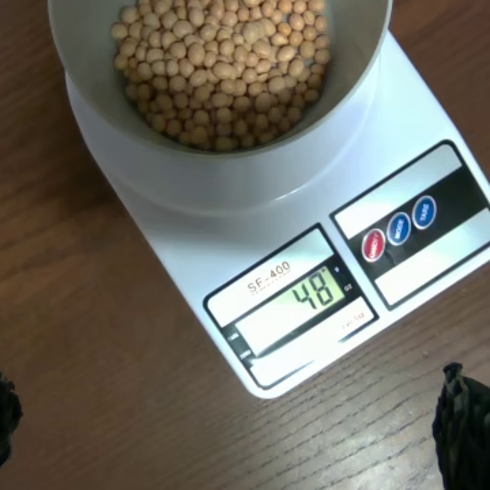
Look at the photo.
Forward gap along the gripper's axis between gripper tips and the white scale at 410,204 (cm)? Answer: Roughly 13 centimetres.
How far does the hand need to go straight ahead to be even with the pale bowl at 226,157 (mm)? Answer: About 75 millimetres.
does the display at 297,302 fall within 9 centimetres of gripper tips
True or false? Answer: false
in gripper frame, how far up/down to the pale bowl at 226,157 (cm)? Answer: It's 3 centimetres up.
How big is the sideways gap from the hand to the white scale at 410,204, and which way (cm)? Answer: Probably 9 centimetres to the right.
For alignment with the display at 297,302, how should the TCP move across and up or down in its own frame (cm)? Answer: It's 3 centimetres to the right and 5 centimetres down.
